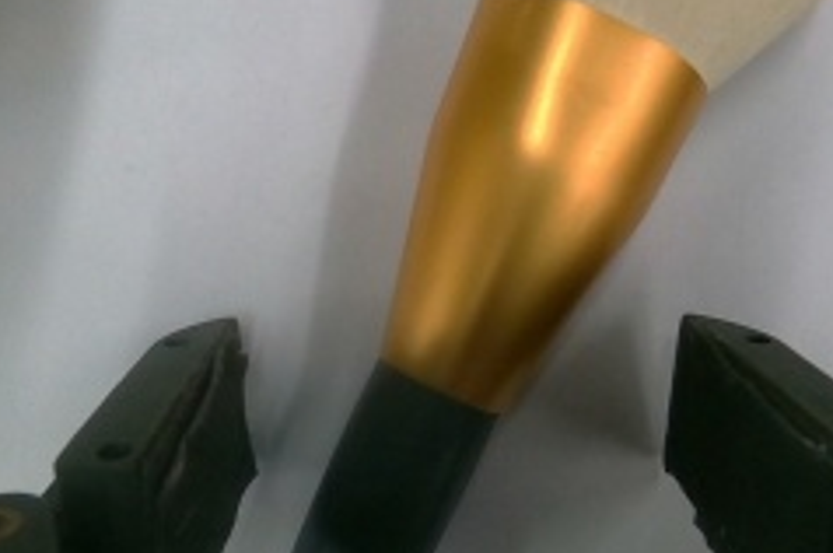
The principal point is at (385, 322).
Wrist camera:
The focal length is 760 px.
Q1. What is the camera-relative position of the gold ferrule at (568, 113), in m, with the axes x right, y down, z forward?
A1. (0.020, -0.023, 0.082)

